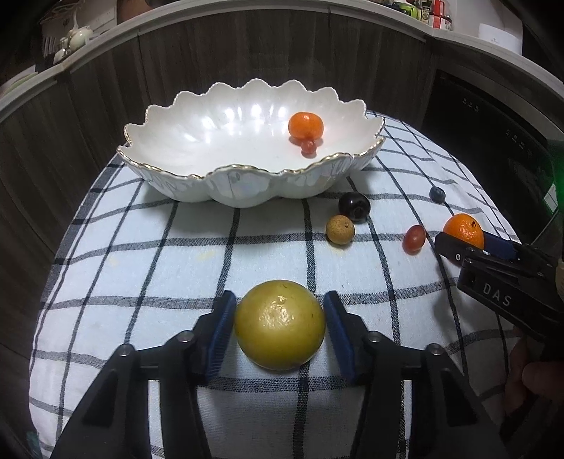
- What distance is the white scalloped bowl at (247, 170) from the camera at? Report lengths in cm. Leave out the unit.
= 11.2
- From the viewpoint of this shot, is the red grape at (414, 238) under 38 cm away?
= yep
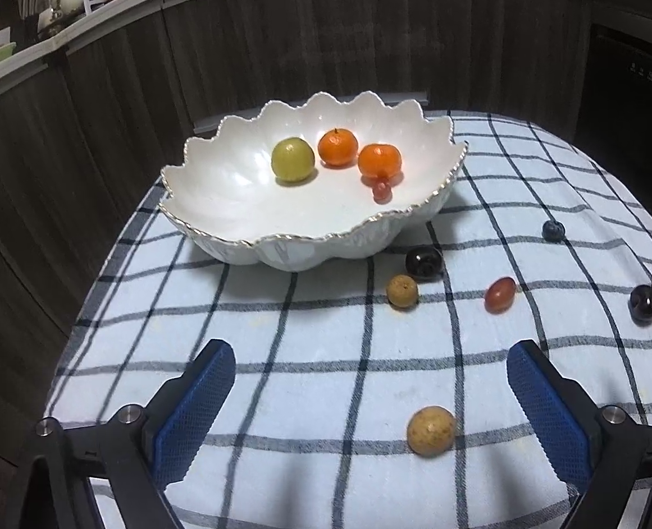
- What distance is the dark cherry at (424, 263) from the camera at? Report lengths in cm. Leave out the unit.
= 24.3
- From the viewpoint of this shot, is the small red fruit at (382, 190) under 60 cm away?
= yep
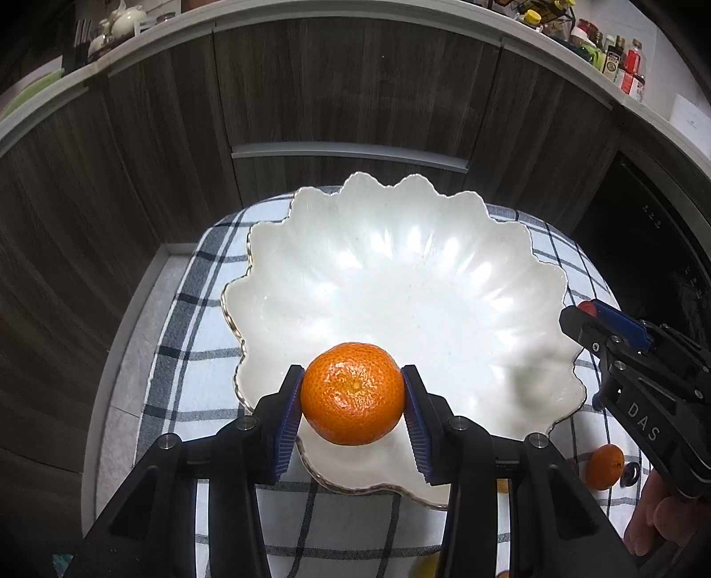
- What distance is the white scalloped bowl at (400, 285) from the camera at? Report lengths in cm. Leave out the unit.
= 25.7
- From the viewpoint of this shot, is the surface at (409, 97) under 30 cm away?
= nope
